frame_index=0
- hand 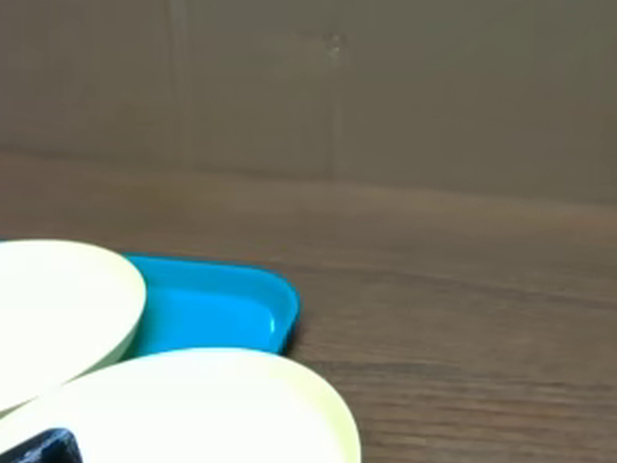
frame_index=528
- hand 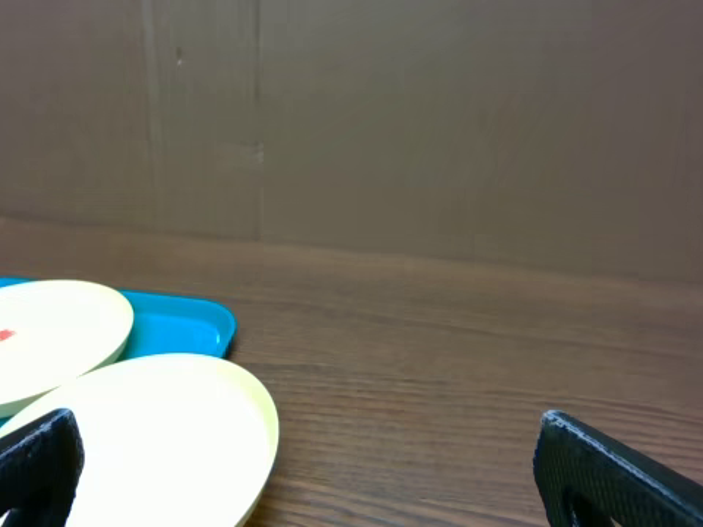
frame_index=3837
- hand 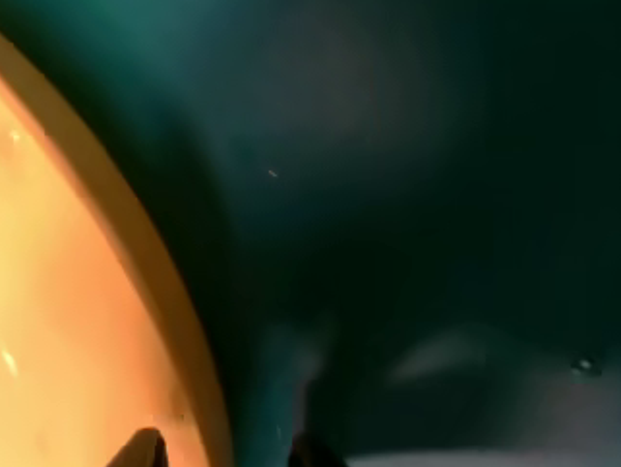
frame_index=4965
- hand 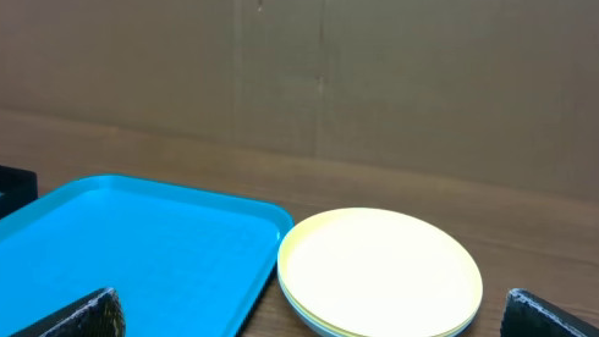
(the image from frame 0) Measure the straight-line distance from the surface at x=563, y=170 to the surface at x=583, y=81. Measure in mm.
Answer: 79 millimeters
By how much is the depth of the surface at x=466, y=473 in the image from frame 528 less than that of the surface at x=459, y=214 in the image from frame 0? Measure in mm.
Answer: 268 millimeters
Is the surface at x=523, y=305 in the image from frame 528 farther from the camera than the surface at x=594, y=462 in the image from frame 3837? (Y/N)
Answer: Y
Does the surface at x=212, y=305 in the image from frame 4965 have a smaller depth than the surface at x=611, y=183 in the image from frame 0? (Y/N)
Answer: Y
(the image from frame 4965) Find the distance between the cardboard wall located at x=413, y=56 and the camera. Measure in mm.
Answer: 558 millimeters
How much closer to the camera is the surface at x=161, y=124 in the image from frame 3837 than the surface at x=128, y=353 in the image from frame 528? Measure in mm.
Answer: 318 millimeters
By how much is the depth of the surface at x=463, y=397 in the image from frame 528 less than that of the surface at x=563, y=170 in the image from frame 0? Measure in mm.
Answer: 187 millimeters
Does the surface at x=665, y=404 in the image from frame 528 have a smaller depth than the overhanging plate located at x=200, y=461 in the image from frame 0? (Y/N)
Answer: N
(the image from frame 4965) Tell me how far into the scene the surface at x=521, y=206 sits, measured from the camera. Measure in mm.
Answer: 525 millimeters
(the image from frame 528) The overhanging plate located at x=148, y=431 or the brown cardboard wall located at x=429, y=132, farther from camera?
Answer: the brown cardboard wall
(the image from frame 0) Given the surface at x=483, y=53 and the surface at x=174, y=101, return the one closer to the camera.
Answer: the surface at x=483, y=53
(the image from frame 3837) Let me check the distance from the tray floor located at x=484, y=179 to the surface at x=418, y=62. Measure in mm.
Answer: 16 millimeters
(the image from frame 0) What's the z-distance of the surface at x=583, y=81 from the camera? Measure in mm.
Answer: 544 millimeters
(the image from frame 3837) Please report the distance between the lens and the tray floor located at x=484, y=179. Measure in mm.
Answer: 81 millimeters
